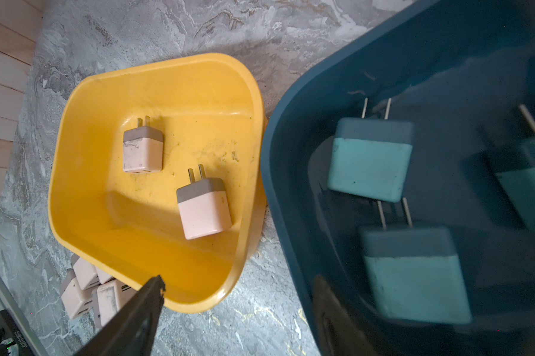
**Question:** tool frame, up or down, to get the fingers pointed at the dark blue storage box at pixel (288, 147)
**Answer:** The gripper should go up.

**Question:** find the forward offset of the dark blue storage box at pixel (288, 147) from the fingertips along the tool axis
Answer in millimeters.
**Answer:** About 67 millimeters.

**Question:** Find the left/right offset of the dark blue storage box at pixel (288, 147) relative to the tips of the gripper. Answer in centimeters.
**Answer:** Looks like 3.0 centimeters right.

